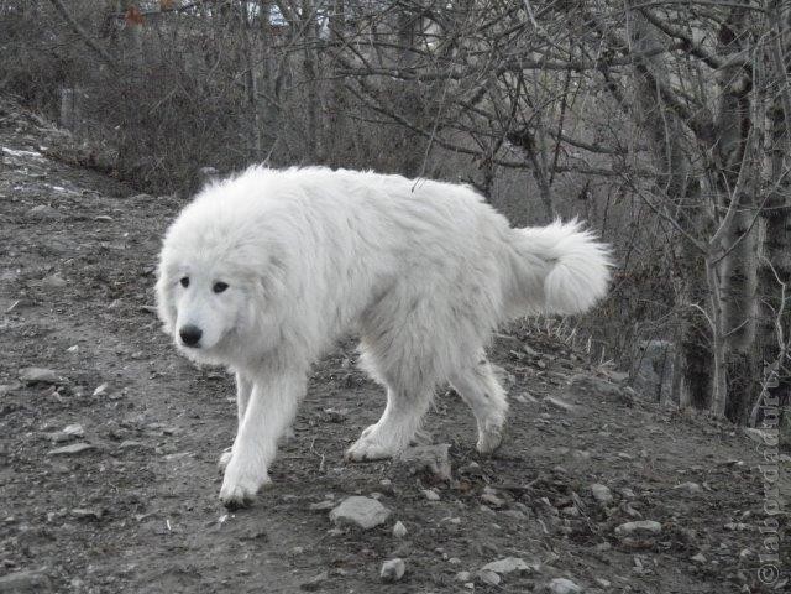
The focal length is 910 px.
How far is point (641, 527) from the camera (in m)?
4.262
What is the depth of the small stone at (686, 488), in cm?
479.7
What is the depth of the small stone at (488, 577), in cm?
346.7
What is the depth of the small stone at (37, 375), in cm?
489.8
